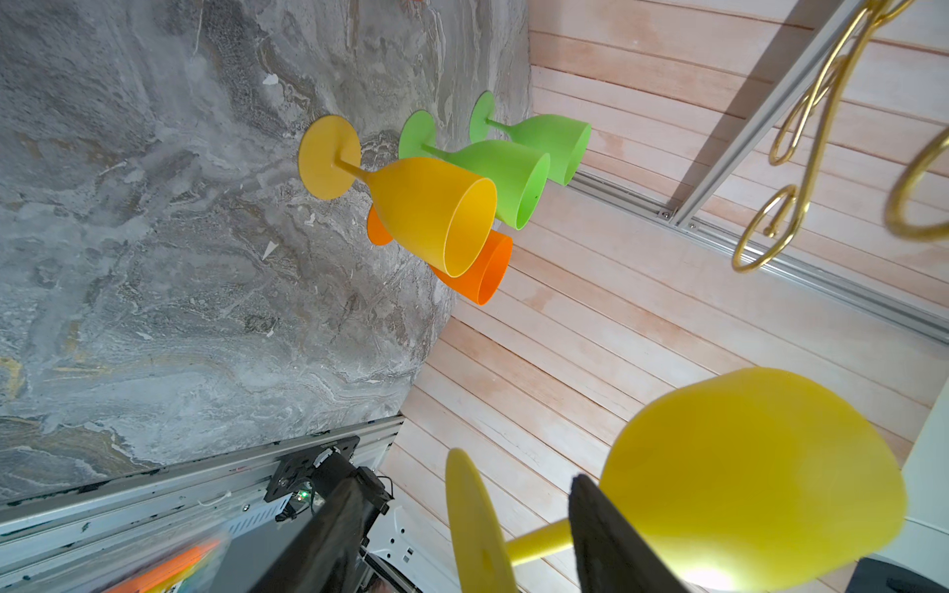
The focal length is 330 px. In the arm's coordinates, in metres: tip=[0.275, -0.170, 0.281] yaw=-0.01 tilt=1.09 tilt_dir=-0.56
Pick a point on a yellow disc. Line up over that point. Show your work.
Yellow disc: at (331, 141)
Going straight down, the gripper lands at: (38, 181)
Error right in the picture ≈ 0.175 m
Error up in the picture ≈ -0.063 m, after correcting for the viewing angle (in raw pixels, the point is above the landing spot)
Picture right, in the arm's axes = (cos(yaw), sin(yaw)) = (cos(-0.01), sin(-0.01)) = (1.000, -0.010)
Picture up, in the arm's axes = (-sin(yaw), cos(yaw)) = (0.010, 1.000)
Move = error right × picture right + error up × picture up = 0.175 × (1.000, -0.010) + (-0.063) × (0.010, 1.000) = (0.174, -0.065) m
Target = tip + move = (0.275, -0.170) + (0.174, -0.065) = (0.449, -0.235) m
Distance to move = √(0.174² + (-0.065)²) = 0.186 m
Lined up before moving (within 0.02 m)? 0.186 ≥ 0.02, so no
